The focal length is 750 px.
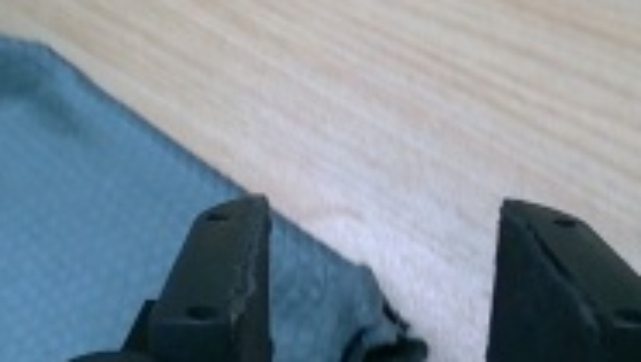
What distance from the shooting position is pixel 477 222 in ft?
0.451

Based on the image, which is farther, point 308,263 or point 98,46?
point 98,46

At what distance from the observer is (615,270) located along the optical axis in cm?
8.0

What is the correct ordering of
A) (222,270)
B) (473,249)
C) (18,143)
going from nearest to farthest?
(222,270)
(473,249)
(18,143)

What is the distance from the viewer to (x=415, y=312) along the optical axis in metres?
0.129

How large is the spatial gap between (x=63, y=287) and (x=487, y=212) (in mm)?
78

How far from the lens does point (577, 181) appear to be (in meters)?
0.140

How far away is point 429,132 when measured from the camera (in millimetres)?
151

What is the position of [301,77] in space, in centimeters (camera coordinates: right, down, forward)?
(-0.4, -2.2, 16.4)

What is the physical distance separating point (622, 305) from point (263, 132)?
95mm

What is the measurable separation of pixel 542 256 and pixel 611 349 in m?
0.017

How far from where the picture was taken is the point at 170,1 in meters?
0.183

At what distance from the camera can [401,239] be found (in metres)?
0.138

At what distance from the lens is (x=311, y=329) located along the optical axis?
0.114m

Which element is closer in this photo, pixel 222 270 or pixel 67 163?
pixel 222 270

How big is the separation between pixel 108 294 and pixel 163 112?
0.049 meters

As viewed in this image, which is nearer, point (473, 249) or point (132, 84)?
point (473, 249)

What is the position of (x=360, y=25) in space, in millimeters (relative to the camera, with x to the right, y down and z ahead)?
(9, -34, 170)

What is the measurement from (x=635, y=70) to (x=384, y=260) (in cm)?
6.6

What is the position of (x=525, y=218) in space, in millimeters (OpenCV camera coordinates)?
(26, 5, 94)

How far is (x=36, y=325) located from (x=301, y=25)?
0.087 meters

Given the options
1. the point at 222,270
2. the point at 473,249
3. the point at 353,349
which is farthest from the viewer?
the point at 473,249

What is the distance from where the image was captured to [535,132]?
0.147 meters
